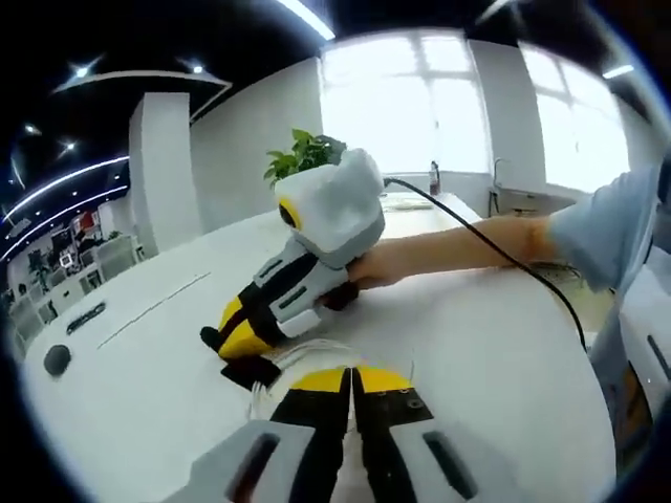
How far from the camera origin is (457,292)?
0.742 ft

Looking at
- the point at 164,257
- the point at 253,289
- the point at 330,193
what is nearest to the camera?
the point at 330,193

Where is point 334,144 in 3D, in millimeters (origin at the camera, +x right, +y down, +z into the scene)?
(-40, -422, 699)

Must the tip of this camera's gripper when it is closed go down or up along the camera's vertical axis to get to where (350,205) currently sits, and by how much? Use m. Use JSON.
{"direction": "up", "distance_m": 0.090}

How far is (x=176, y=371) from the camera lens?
135 mm

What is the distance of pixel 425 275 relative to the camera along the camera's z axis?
0.909ft

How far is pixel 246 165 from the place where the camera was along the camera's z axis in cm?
219.6

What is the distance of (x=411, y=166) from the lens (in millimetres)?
1765

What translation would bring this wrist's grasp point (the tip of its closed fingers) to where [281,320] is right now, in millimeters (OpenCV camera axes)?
(-46, -8, 35)

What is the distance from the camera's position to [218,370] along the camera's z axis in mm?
145

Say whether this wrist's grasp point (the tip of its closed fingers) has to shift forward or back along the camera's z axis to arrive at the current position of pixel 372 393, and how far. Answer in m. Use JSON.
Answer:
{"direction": "back", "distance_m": 0.045}

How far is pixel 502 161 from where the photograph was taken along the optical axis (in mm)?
1457

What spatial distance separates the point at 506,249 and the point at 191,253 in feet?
2.315

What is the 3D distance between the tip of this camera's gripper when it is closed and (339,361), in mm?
41

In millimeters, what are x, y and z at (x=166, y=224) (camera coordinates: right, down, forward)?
(-1788, -387, 1632)

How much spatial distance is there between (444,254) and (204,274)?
0.391m

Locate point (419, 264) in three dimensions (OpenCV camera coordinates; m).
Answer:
(0.080, 0.001, 0.232)

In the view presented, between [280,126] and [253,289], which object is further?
[280,126]

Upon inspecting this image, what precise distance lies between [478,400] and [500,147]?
216.3 cm

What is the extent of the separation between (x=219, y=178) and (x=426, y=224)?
278.0 centimetres

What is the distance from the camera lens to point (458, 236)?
239 mm

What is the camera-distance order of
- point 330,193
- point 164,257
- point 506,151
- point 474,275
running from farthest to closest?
1. point 506,151
2. point 164,257
3. point 474,275
4. point 330,193

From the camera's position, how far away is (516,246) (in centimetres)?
24.1

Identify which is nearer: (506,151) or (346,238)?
(346,238)

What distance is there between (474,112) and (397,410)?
223.6cm

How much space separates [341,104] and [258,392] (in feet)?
7.356

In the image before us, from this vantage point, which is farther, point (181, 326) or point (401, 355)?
point (181, 326)
